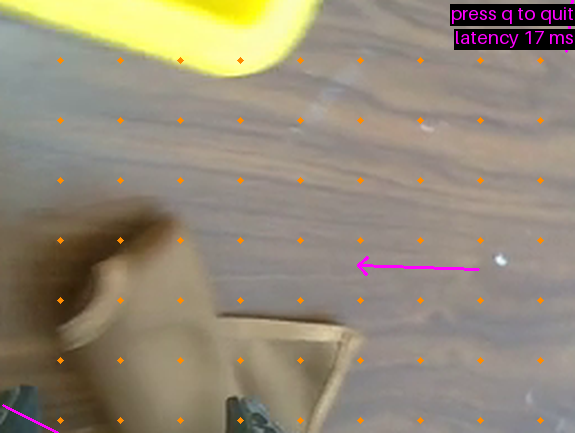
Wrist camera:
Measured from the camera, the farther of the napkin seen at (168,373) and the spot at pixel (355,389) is the spot at pixel (355,389).
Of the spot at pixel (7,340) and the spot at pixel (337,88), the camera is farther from the spot at pixel (337,88).
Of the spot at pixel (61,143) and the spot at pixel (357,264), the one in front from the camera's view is the spot at pixel (61,143).
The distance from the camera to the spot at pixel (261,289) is 0.331 m.
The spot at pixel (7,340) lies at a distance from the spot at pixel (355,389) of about 0.182 m.
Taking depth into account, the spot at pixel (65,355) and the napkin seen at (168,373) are 0.036 m apart.
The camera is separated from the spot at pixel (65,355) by 0.282 m.
